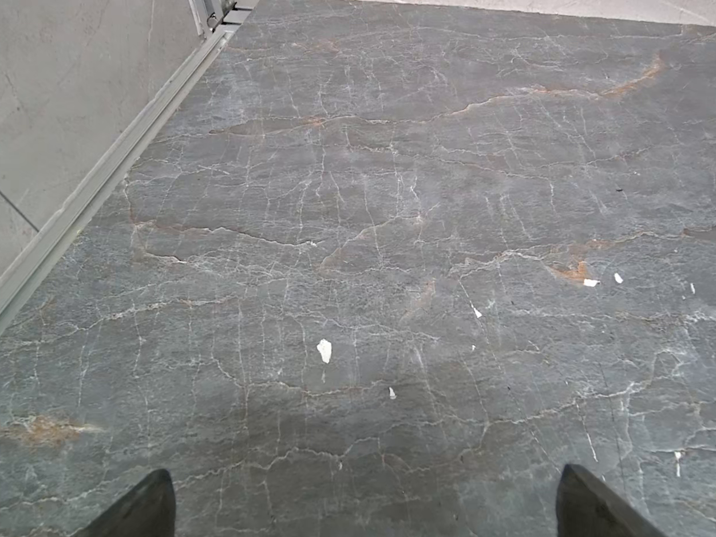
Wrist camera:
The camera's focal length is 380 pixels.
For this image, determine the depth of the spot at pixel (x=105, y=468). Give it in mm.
Approximately 147 millimeters.
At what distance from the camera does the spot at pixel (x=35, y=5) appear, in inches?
Approximately 10.1 inches.
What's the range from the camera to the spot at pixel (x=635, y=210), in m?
Approximately 0.214 meters.
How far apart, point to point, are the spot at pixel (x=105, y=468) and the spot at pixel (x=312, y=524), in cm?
Approximately 8.2 centimeters.
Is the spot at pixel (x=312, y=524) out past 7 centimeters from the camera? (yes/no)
Yes.
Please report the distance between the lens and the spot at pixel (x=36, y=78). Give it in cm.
Approximately 26.0 centimeters.
